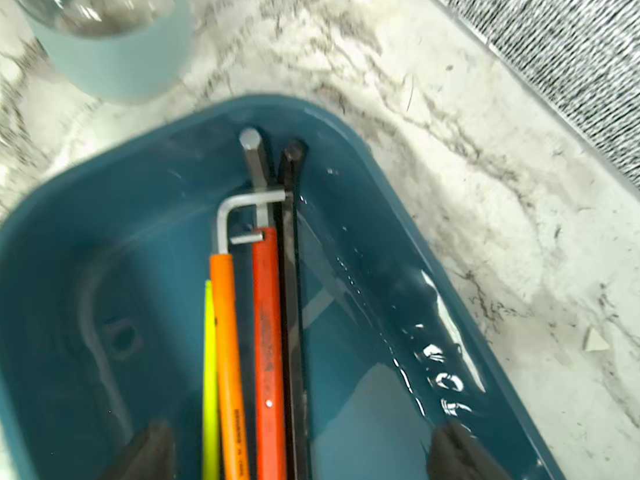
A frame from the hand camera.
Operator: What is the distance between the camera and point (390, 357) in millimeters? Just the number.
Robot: 219
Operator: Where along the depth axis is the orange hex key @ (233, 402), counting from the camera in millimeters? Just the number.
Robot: 188
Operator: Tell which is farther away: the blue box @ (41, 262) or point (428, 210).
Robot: point (428, 210)
